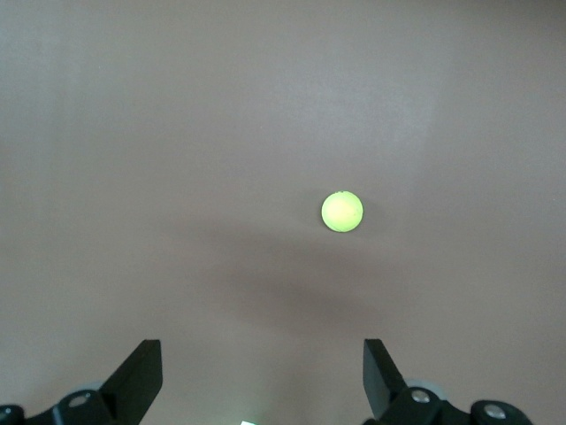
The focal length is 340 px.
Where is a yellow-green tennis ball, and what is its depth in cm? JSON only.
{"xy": [342, 208], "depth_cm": 53.7}
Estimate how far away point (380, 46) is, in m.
0.535
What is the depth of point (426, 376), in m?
0.614
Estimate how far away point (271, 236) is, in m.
0.606
